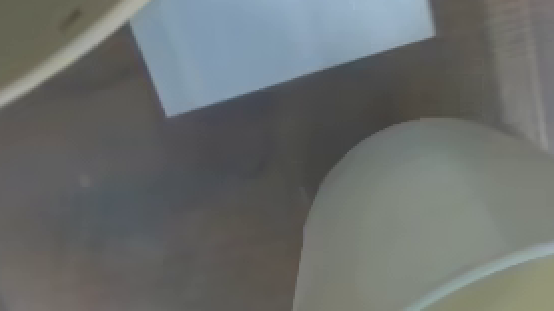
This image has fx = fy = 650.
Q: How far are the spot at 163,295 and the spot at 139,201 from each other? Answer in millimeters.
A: It comes to 32 millimeters.
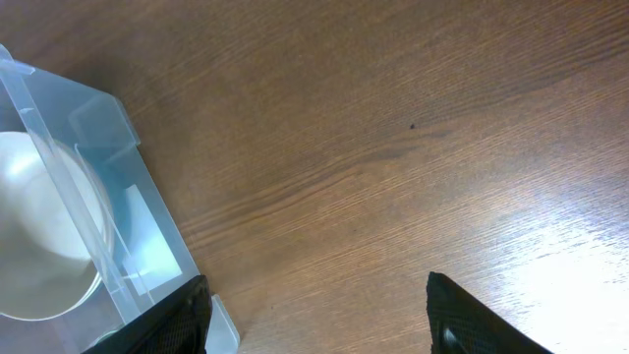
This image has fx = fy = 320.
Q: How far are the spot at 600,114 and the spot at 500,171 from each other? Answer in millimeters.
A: It comes to 100 millimeters.
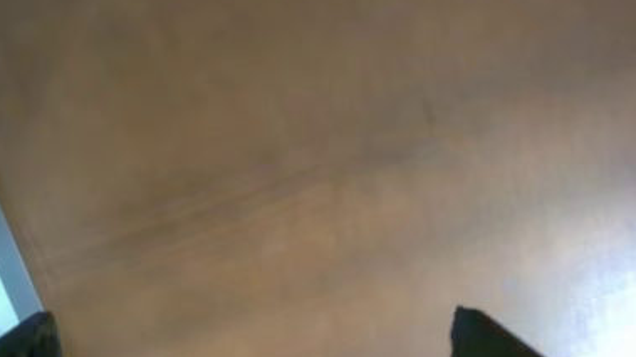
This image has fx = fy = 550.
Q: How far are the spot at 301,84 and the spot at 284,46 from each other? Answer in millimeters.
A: It comes to 27 millimeters.
